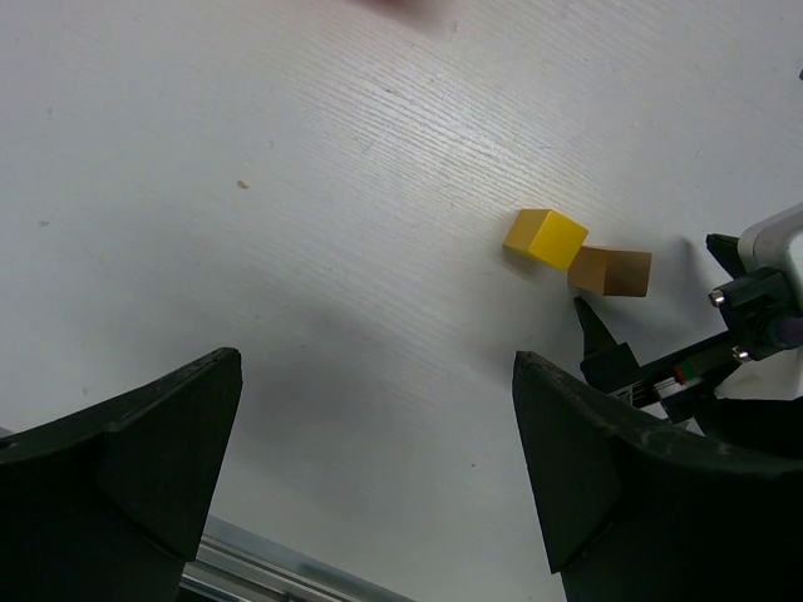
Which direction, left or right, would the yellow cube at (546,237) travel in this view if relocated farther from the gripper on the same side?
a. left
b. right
b. right
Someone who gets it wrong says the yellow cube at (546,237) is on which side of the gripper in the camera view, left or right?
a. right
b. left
b. left
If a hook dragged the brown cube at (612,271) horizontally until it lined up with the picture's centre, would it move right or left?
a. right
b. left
b. left
